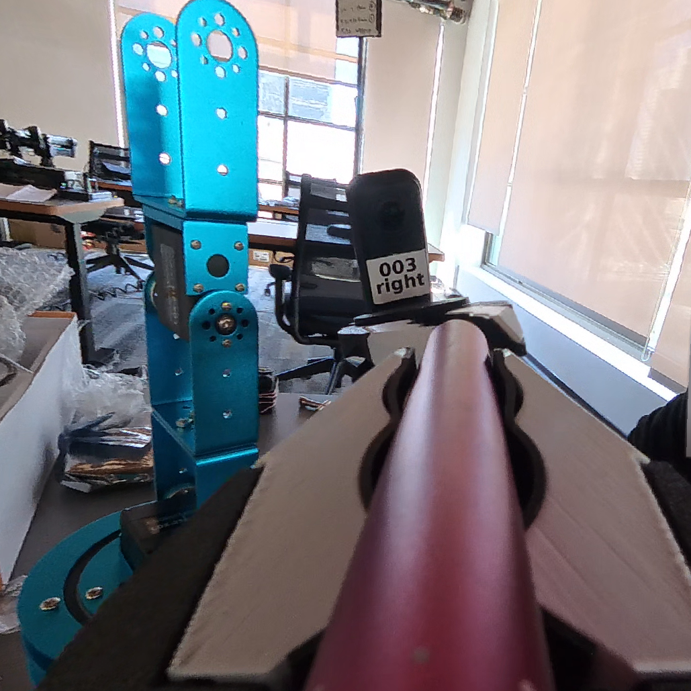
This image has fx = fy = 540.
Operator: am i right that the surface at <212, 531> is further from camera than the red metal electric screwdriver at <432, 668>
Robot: yes
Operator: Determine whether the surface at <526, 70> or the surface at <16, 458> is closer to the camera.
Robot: the surface at <16, 458>
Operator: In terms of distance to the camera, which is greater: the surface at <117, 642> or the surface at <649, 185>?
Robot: the surface at <649, 185>
